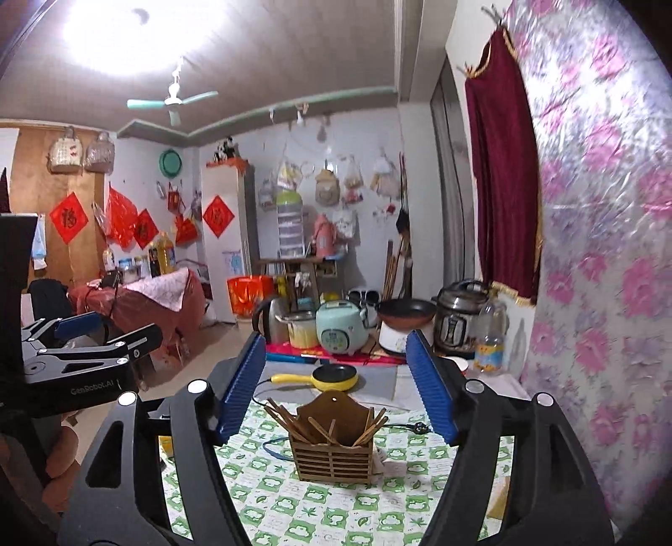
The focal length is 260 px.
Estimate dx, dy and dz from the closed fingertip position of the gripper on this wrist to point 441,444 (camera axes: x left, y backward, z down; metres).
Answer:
(-0.232, -0.316, 0.355)

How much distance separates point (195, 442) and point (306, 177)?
8.820ft

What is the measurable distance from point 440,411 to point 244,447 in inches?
22.94

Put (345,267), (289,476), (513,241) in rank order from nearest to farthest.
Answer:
(289,476) → (513,241) → (345,267)

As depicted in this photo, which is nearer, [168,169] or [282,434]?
[282,434]

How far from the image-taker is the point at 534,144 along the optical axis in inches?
19.82

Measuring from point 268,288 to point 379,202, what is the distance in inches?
51.84

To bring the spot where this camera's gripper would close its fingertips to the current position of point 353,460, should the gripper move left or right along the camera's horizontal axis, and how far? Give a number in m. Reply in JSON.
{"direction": "right", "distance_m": 0.028}

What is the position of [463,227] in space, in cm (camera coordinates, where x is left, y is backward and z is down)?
(-116.9, -216.5, -38.1)

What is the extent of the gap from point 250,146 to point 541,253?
9.496 ft

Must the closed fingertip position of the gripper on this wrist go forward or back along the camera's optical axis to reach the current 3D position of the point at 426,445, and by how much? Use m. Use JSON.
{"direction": "forward", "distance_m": 0.323}

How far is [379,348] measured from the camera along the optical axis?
1.04 m

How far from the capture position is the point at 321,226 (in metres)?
2.22

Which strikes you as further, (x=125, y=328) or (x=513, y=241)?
(x=125, y=328)

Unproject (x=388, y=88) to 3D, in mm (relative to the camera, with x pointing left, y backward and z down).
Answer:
(-454, -1832, -1573)

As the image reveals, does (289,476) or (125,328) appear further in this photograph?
(125,328)

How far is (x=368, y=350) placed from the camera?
103.9 cm

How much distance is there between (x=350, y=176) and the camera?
2447 millimetres

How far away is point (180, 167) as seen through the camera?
2.64 metres

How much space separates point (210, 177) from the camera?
2.39m

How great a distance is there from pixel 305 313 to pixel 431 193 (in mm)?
1669

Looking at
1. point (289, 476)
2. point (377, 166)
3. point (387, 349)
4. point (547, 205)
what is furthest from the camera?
point (377, 166)

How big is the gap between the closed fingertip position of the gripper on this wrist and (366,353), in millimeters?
962

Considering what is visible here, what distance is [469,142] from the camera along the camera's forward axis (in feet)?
3.69

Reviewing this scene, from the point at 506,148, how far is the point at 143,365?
8.557 feet

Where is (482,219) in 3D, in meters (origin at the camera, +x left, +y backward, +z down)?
(-0.638, -0.991, -0.218)

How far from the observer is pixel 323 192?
8.138 feet
